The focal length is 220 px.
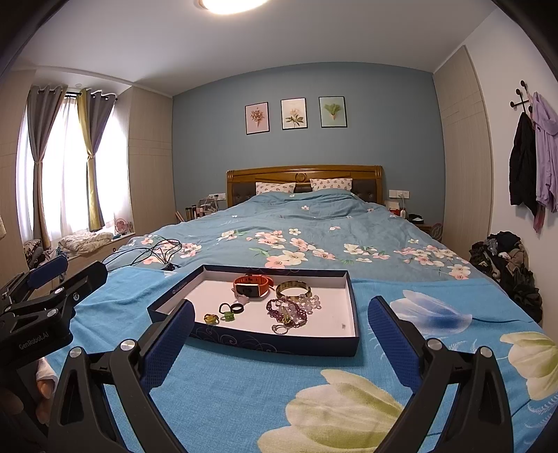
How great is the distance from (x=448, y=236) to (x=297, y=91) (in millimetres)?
2450

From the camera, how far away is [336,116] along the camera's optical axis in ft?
6.76

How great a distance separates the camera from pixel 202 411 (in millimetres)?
148

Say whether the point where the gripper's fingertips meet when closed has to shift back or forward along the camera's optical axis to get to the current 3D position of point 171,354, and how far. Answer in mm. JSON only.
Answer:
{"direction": "back", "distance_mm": 53}

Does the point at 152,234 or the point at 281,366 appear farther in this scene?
the point at 152,234

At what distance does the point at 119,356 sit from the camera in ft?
0.17

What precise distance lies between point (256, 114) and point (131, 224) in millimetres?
2015

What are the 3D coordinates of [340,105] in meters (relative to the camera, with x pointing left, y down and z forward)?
(-0.682, -1.541, 2.005)

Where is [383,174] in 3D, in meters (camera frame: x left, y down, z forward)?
(-1.158, -0.746, 2.119)

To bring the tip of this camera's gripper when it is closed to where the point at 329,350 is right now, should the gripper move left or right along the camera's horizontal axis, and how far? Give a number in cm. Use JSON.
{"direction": "right", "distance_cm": 5.5}

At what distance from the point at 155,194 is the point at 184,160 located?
24.53 inches

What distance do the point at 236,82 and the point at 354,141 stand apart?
168.2 centimetres

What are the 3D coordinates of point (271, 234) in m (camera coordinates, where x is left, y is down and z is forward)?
(0.037, -0.029, 0.941)

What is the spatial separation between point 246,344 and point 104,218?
2742 mm

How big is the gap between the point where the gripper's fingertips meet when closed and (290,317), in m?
0.18

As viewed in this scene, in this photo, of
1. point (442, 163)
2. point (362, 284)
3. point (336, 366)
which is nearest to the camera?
point (336, 366)

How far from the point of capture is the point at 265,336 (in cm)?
22.9

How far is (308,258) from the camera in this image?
0.70 m

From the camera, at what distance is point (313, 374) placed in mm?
199

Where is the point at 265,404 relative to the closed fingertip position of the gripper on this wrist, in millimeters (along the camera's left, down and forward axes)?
(16, 121, 33)

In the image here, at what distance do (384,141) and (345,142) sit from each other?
17.99 inches

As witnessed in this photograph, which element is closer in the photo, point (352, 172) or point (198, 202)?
point (352, 172)

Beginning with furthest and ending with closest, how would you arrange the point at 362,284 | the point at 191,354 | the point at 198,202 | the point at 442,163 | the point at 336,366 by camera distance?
the point at 198,202 → the point at 442,163 → the point at 362,284 → the point at 191,354 → the point at 336,366

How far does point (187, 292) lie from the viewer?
373 mm

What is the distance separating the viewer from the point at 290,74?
200.6 cm

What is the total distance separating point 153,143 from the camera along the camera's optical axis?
2.26 meters
